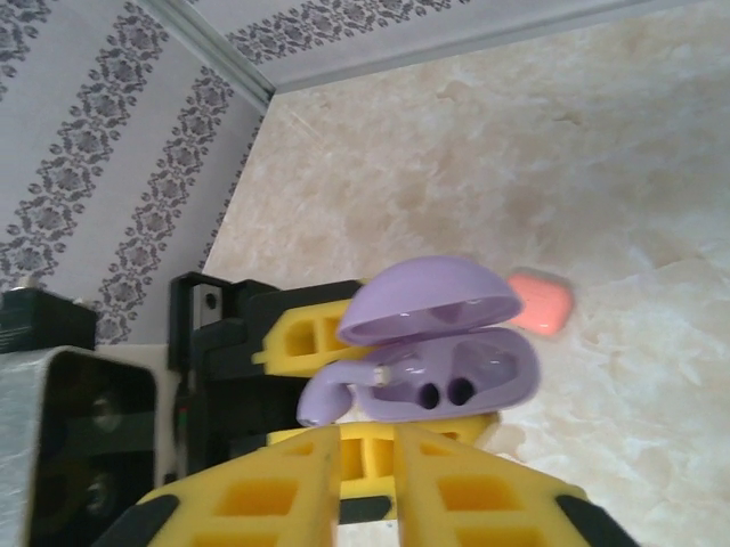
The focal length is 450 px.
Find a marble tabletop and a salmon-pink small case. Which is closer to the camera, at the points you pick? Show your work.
Marble tabletop: pixel (593, 148), depth ≈ 41.2 cm
Salmon-pink small case: pixel (538, 301), depth ≈ 37.1 cm
Comparison: 37.1 < 41.2
Answer: salmon-pink small case
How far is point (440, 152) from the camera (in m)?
0.515
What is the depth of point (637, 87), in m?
0.409
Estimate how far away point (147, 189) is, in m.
0.699
